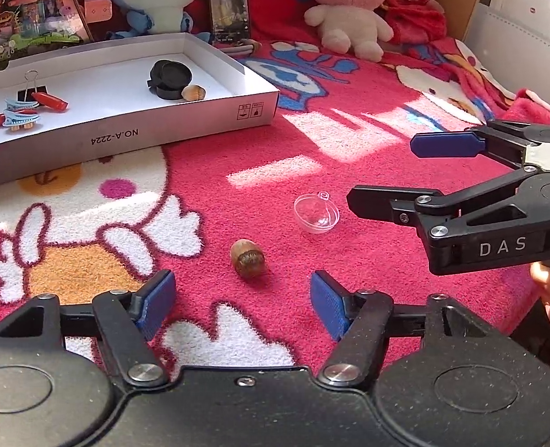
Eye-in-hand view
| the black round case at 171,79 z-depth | 11.8 in. |
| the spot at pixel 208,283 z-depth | 6.9 in. |
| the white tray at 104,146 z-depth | 8.7 in. |
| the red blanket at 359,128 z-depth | 13.1 in. |
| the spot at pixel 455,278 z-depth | 8.2 in. |
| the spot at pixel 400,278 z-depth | 8.0 in. |
